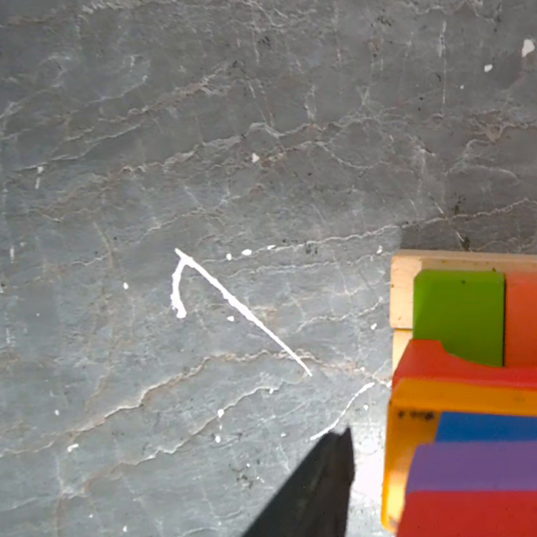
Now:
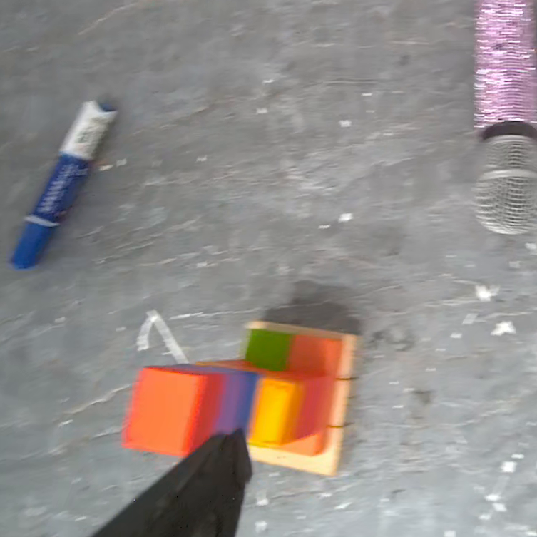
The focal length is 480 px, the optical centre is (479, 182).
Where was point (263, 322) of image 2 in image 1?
[409, 253]
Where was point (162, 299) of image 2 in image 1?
[191, 227]
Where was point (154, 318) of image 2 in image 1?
[184, 262]
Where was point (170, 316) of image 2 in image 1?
[215, 255]
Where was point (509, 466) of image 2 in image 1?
out of view
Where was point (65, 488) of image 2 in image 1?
out of view
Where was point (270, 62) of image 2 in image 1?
out of view
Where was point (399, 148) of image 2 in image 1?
out of view
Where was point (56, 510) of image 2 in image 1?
out of view
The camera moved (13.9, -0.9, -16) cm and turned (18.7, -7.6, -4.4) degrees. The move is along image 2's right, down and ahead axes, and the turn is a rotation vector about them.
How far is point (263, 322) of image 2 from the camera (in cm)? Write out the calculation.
Match in image 1: (409, 253)
Lens distortion: small, but non-square pixels can throw off triangulation
Estimated depth ≈ 31.8 cm
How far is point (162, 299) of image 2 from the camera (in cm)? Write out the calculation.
Match in image 1: (191, 227)
Lens distortion: small, but non-square pixels can throw off triangulation
Estimated depth ≈ 34.7 cm
